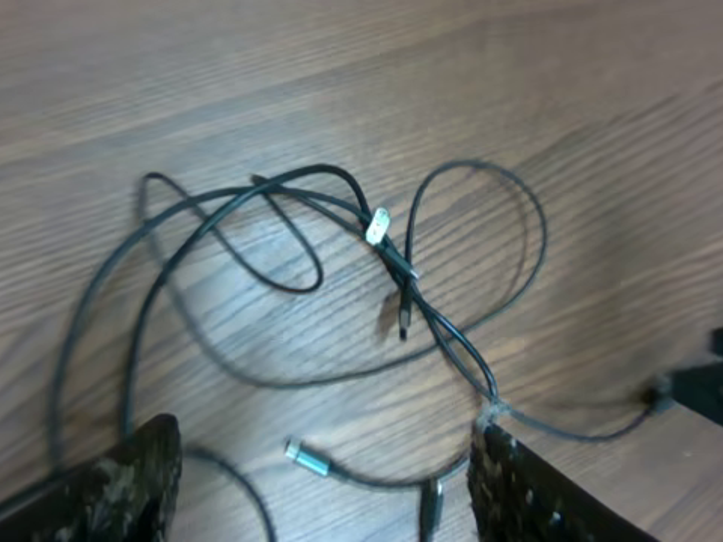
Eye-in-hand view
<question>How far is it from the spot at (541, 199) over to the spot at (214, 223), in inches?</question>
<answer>~9.2 in.</answer>
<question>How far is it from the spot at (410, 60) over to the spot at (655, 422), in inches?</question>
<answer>~12.8 in.</answer>
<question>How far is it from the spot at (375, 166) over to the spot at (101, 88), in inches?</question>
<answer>~6.9 in.</answer>
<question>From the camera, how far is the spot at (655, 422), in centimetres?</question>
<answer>~38.0 cm.</answer>
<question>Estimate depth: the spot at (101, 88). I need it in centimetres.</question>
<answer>~28.0 cm.</answer>
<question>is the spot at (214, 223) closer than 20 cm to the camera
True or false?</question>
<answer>False.</answer>
